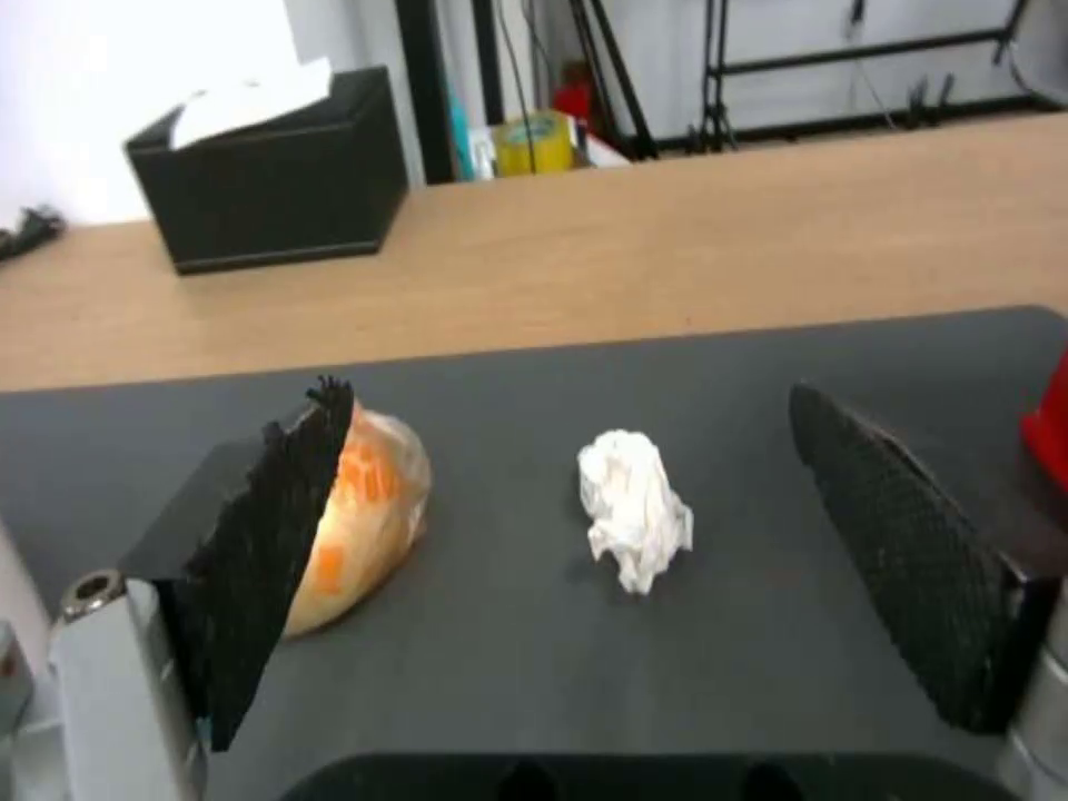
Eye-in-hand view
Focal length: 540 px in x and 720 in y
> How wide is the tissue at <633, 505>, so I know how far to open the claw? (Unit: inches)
1.5 in.
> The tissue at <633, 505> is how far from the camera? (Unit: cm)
22.6 cm.
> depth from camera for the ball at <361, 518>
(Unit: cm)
22.8 cm.
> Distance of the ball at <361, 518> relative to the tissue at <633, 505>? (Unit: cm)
11.5 cm.
